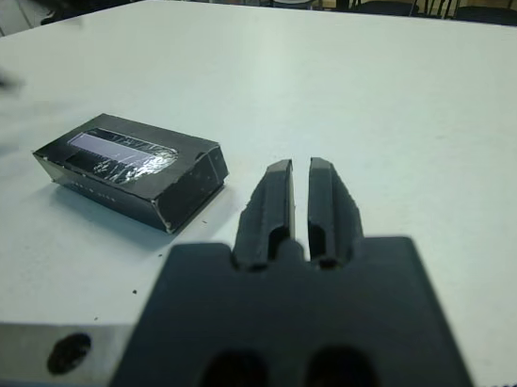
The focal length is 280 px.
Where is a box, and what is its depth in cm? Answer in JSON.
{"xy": [130, 182], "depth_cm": 15.5}
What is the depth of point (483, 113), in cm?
25.5
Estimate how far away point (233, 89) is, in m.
0.311
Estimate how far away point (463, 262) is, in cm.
14.4
